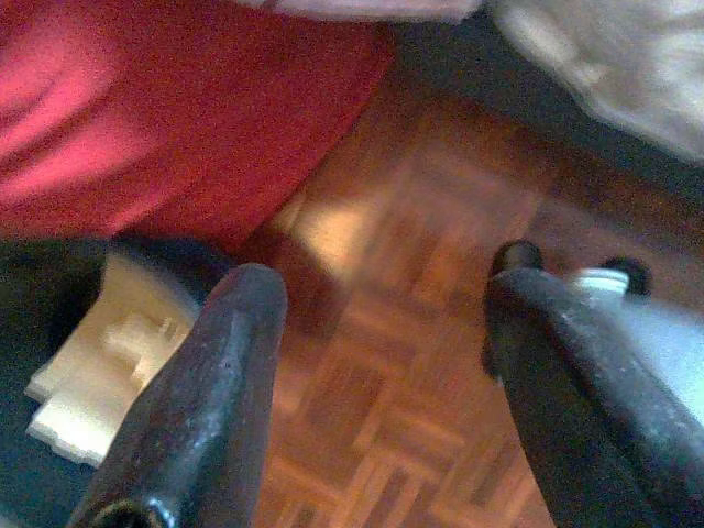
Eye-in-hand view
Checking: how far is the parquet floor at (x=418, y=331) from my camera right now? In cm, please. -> 66.0 cm
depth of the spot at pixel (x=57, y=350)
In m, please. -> 0.549 m
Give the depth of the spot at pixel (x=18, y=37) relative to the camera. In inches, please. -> 9.0 in
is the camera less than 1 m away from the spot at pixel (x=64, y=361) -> yes
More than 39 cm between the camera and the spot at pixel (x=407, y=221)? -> yes
